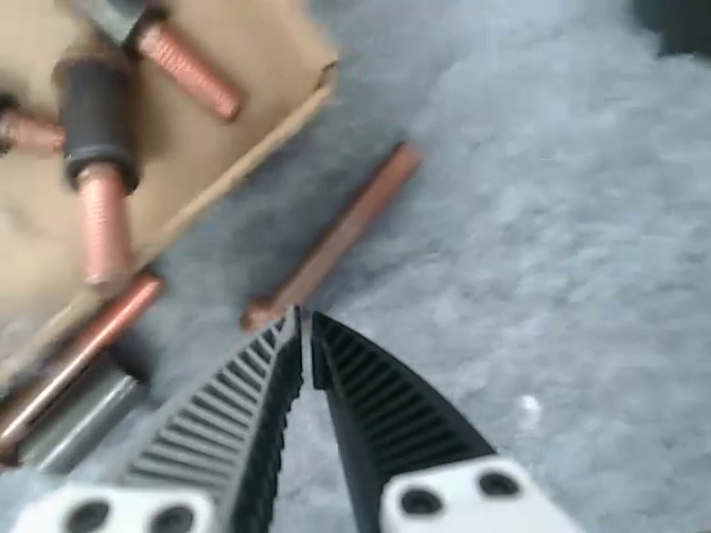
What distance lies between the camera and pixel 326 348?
0.363ft

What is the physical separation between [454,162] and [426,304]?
4.5cm

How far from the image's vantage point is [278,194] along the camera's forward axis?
0.15 metres

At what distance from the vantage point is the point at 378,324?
156mm

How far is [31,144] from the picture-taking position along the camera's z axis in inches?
5.29

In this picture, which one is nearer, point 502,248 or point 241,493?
point 241,493

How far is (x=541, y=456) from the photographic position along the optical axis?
16.2 centimetres

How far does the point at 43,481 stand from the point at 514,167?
17.2 cm

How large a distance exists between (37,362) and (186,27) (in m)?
0.10

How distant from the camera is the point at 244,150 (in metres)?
0.15

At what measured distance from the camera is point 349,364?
0.346 ft

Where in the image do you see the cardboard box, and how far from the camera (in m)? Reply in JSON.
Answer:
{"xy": [239, 143], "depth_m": 0.146}

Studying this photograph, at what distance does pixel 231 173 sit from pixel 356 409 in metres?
0.06

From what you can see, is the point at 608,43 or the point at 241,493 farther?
the point at 608,43

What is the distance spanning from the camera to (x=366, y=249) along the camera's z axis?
0.504 feet

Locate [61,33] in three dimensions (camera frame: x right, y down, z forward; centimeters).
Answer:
(-8.1, -6.5, 14.0)

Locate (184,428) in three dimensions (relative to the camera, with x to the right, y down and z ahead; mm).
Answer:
(-29, 28, 88)

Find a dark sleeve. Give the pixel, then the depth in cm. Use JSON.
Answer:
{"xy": [72, 412], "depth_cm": 13.8}

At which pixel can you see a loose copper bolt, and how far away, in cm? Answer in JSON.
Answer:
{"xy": [339, 230], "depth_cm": 14.7}

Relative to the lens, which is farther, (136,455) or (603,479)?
(603,479)
